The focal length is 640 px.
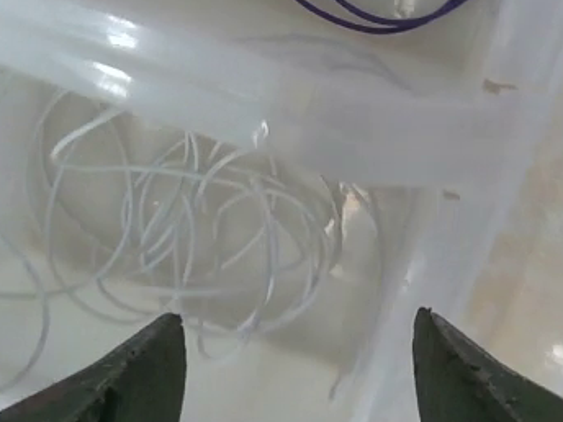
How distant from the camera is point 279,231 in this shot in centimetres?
23.4

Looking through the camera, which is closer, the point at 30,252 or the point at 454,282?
the point at 454,282

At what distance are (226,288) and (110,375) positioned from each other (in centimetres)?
14.4

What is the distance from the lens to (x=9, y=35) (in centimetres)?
15.5

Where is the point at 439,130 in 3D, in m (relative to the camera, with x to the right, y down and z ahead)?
(0.037, -0.019, 0.149)

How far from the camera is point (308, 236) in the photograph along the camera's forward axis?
230 millimetres

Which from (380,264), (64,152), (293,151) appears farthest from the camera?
(64,152)

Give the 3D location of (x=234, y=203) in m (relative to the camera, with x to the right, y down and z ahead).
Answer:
(-0.017, -0.003, 0.236)

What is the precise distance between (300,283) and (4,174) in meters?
0.116

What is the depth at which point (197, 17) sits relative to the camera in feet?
0.670

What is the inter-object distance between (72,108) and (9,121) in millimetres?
23

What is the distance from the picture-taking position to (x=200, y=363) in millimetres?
234

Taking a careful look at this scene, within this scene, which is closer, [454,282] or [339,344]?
[454,282]

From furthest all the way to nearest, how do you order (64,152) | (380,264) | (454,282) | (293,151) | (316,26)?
(64,152)
(380,264)
(316,26)
(454,282)
(293,151)

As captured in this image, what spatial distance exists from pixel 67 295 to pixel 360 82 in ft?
0.535

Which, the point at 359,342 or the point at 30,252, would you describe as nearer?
the point at 359,342

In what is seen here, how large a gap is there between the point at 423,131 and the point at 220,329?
0.442ft

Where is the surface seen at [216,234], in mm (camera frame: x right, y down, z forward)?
(-24, 9, 241)

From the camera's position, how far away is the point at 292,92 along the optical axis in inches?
5.44

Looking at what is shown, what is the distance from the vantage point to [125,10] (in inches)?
5.77

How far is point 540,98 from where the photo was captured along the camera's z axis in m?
0.163

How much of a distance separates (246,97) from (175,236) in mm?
114

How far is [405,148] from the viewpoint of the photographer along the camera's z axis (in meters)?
0.145
